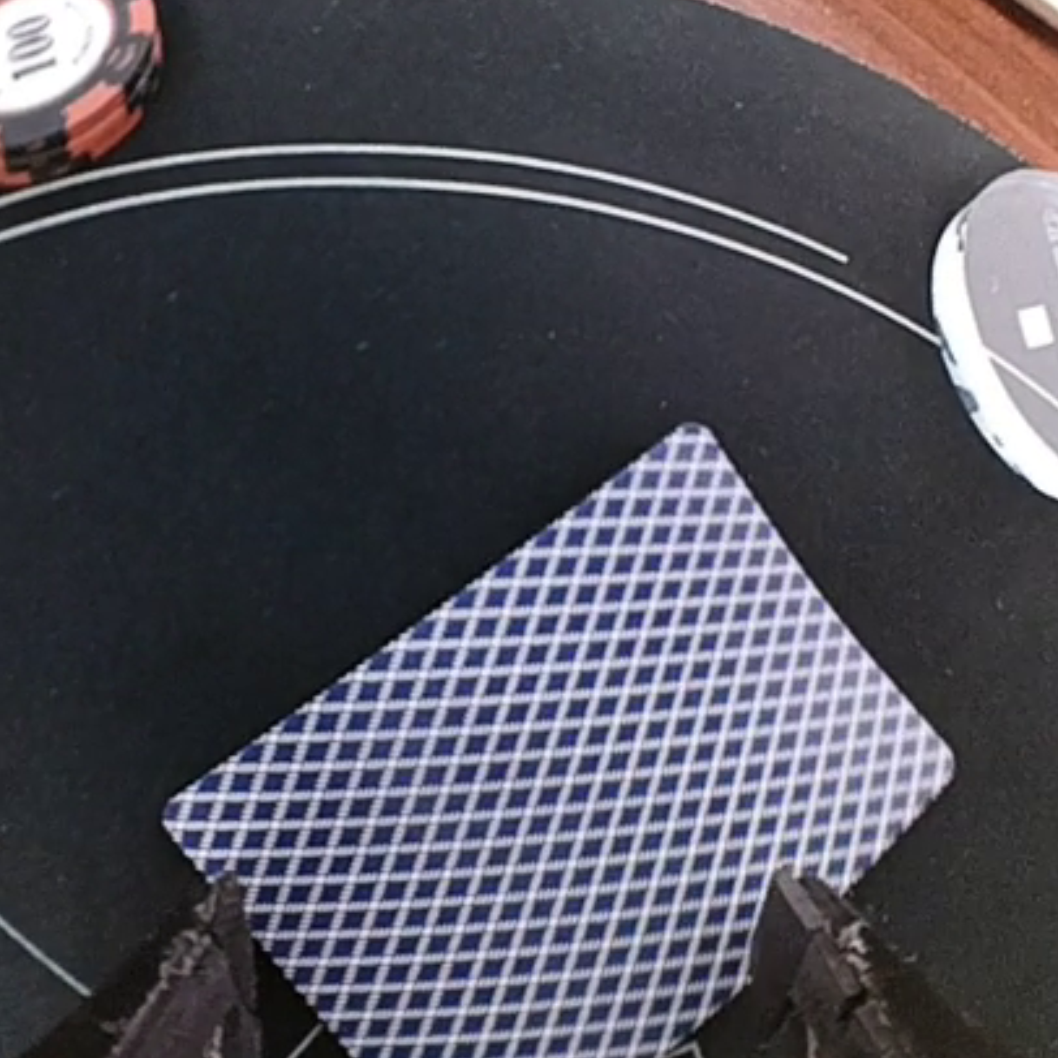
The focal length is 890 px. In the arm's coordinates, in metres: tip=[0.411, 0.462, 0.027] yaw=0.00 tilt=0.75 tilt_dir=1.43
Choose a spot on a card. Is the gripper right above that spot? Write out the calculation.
Card: at (504, 848)
Going straight down, the gripper lands at: (507, 923)
Error right in the picture ≈ 0.000 m
Error up in the picture ≈ 0.009 m
Picture right, in the arm's axes = (cos(yaw), sin(yaw)) = (cos(0.00), sin(0.00)) = (1.000, 0.000)
Picture up, in the arm's axes = (-sin(yaw), cos(yaw)) = (0.000, 1.000)
Move = error right × picture right + error up × picture up = 0.000 × (1.000, 0.000) + 0.009 × (0.000, 1.000) = (0.000, 0.009) m
Target = tip + move = (0.411, 0.462) + (0.000, 0.009) = (0.411, 0.471) m
Length of the move = √(0.000² + 0.009²) = 0.009 m
Lined up (within 0.02 m)? 0.009 < 0.02, so yes
